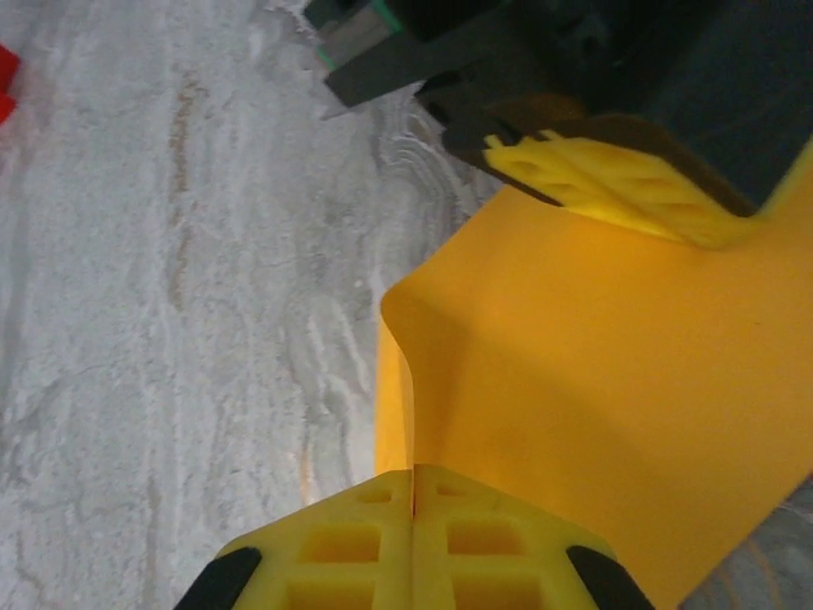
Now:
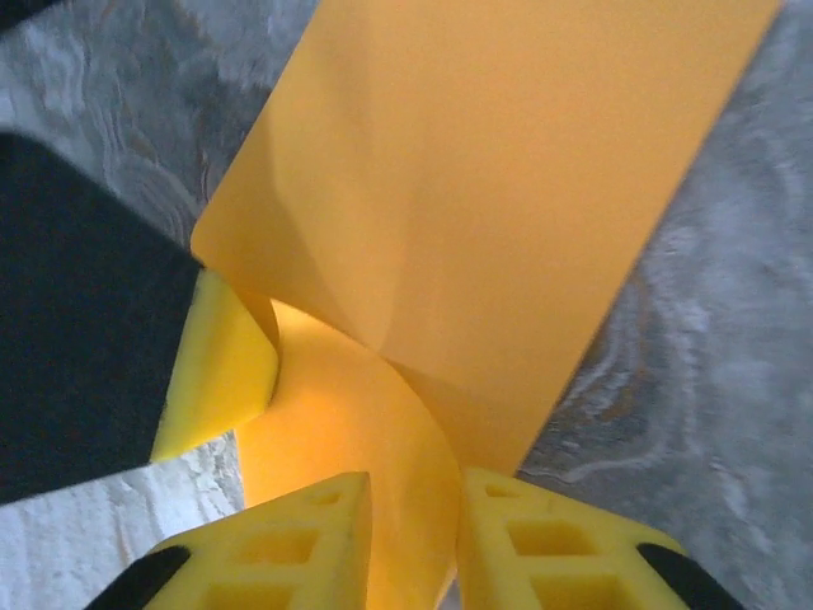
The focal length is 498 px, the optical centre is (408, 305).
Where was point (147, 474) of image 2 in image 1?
[349, 404]
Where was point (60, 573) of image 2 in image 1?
[238, 470]
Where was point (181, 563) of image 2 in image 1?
on the gripper
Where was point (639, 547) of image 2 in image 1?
on the gripper
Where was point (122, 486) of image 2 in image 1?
[321, 408]
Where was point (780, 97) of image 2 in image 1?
out of view
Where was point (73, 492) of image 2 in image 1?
[271, 402]
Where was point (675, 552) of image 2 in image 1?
on the gripper
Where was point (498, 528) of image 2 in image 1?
on the gripper
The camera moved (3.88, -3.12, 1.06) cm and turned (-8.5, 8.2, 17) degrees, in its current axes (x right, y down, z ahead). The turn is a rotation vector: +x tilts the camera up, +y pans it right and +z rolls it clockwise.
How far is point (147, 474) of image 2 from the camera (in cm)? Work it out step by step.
Same point in image 1: (349, 404)
Lens distortion: small
Corrected for the turn = (349, 404) rotated by (8.5, -8.2, -17) degrees = (299, 355)
Disparity in x = 299 - 147 = 152 px
Pixels from centre = 299 - 408 = -109 px
Depth = (focal length * move right - pixels from centre * move ahead) / disparity = (498 * 3.88 - (-109) * 1.06) / 152 = (1932.24 - (-115.54)) / 152 = 2047.78 / 152 = 13.5 cm
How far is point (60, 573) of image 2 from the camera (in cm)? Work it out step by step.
Same point in image 1: (238, 470)
Lens distortion: small
Corrected for the turn = (238, 470) rotated by (8.5, -8.2, -17) degrees = (211, 451)
Disparity in x = 211 - 60 = 151 px
Pixels from centre = 211 - 408 = -197 px
Depth = (focal length * move right - pixels from centre * move ahead) / disparity = (498 * 3.88 - (-197) * 1.06) / 151 = (1932.24 - (-208.82)) / 151 = 2141.06 / 151 = 14.2 cm
